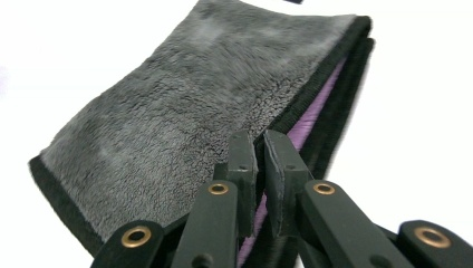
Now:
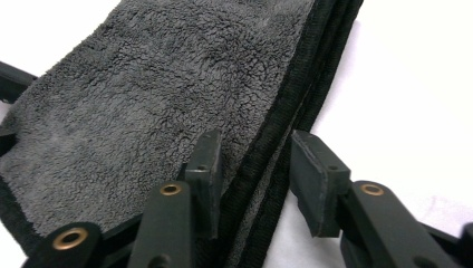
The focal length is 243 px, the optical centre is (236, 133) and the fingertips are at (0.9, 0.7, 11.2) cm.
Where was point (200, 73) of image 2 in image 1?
[227, 102]
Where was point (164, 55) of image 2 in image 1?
[199, 89]
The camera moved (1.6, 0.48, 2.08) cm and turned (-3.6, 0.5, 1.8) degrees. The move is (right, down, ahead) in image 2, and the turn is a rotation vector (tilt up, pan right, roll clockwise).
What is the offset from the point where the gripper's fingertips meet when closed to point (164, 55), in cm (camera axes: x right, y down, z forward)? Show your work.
Match in image 1: (199, 89)
Lens distortion: small
Corrected for the turn = (199, 89) rotated by (3.6, -0.5, -1.8) degrees = (195, 74)
Shift in x = 195 - 164 = 31 px
Pixels from centre = 195 - 236 = -41 px
Depth = (focal length * move right - pixels from centre * move ahead) / shift = (243 * 1.6 - (-41) * 2.08) / 31 = (388.8 - (-85.28)) / 31 = 474.08 / 31 = 15.3 cm
Right of the camera = (x - centre x) * depth / focal length = (164 - 236) * 15.3 / 243 = -4.5 cm
Down from the camera = (y - centre y) * depth / focal length = (55 - 133) * 15.3 / 243 = -4.9 cm
From the fingertips = (right, down, depth) - fingertips = (-4.5, -4.9, 15.3) - (0.9, 0.7, 11.2) = (-5.4, -5.6, 4.1) cm
Would the fingertips close on that exact spot? no
